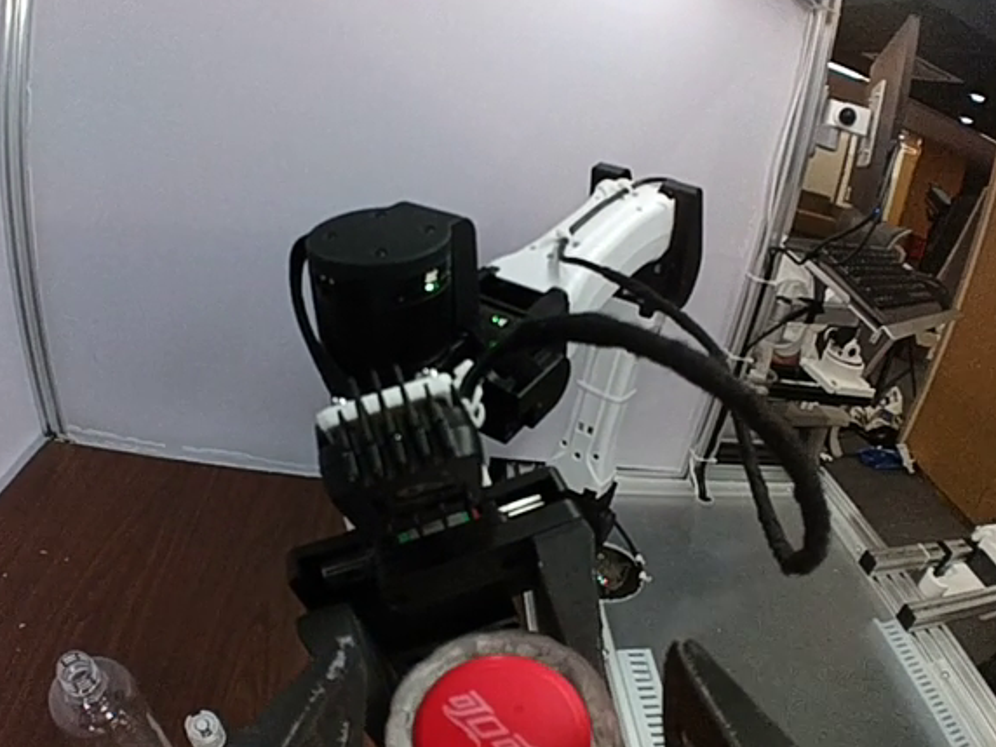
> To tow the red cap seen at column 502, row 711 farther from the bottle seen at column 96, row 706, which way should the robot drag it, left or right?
Right
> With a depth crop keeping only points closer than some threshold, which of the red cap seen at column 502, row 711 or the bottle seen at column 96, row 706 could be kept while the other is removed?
The red cap
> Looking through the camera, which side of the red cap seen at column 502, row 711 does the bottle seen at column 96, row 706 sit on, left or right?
Left
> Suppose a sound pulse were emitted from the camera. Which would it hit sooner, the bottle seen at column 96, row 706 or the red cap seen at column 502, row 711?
The red cap
